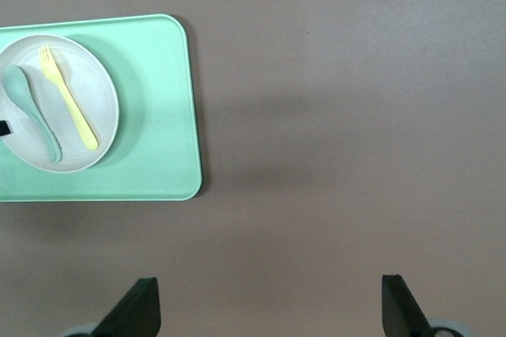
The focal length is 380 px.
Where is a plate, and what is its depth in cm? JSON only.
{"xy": [90, 83], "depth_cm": 54.9}
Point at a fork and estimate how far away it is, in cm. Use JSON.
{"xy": [53, 75], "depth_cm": 54.7}
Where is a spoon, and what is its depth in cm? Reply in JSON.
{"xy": [16, 85], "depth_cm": 55.9}
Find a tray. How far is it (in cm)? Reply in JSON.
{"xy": [151, 164], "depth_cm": 56.3}
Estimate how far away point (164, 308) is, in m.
0.616
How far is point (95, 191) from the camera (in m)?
0.586
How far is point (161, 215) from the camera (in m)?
0.581
